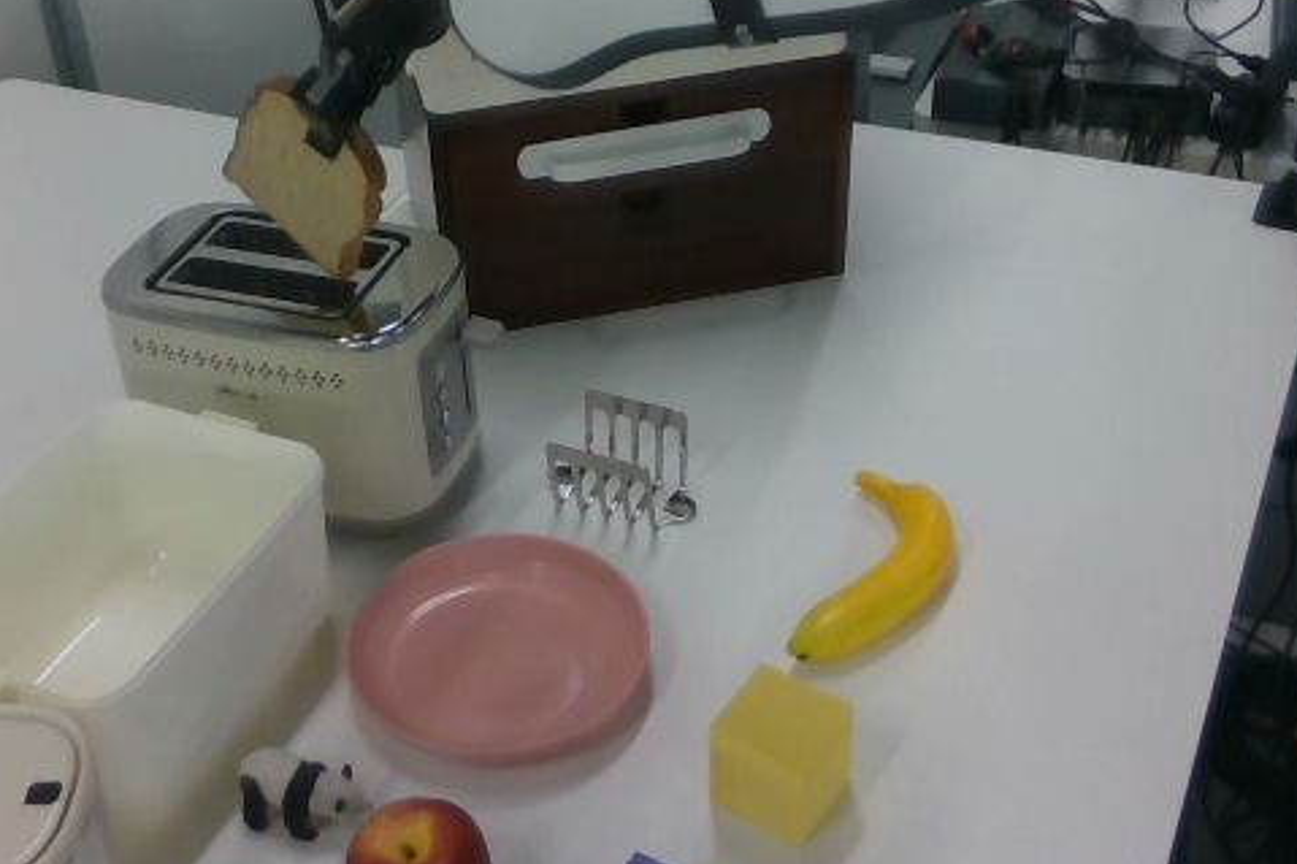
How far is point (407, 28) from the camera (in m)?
0.910
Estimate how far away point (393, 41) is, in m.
0.918
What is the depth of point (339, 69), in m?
0.935
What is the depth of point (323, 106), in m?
0.934
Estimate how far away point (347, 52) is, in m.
0.933
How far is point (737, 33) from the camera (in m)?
0.710
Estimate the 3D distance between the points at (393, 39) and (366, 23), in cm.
1.8
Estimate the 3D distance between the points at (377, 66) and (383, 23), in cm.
5.0
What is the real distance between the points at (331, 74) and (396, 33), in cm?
4.8
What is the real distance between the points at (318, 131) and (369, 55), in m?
0.094
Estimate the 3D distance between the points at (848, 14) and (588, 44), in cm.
11.5
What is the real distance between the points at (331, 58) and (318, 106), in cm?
2.9
